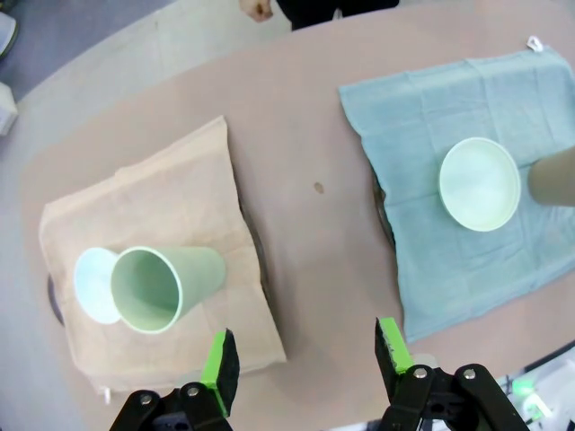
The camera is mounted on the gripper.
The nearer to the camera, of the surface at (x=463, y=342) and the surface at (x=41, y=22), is the surface at (x=463, y=342).
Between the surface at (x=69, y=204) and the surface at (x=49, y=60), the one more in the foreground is the surface at (x=69, y=204).
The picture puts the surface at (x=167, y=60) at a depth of 1.26 m.
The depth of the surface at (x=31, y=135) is 1.32 m.
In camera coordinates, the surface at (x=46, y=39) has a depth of 1.33 m.
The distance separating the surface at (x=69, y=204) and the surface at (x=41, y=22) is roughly 1.90 m.
